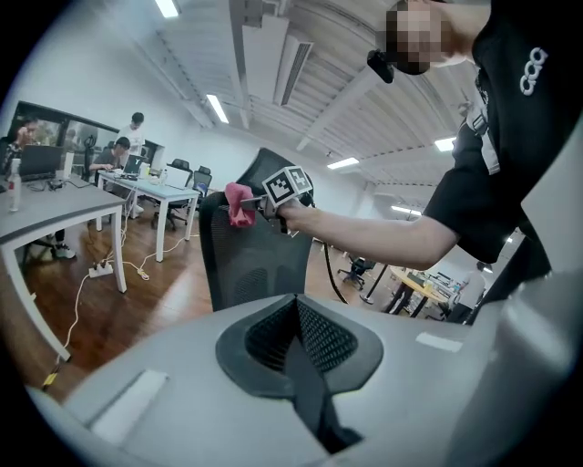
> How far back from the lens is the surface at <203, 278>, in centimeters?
Estimated at 126.5cm.
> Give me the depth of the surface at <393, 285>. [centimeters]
I'd estimate 308.6cm.
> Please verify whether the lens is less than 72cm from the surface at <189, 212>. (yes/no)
no
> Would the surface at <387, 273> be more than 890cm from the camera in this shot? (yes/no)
no
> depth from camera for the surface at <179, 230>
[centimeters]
It's 189.5cm away.
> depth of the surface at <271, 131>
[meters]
3.421m from the camera.
